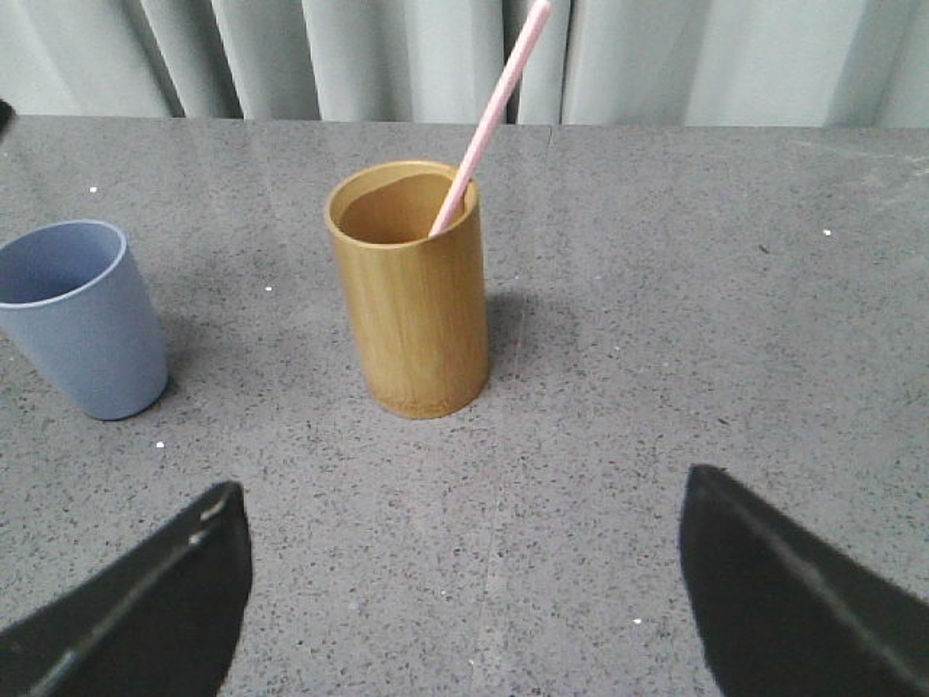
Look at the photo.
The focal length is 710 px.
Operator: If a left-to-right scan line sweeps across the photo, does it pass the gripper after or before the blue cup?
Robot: After.
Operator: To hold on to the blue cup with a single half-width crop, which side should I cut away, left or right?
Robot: Right.
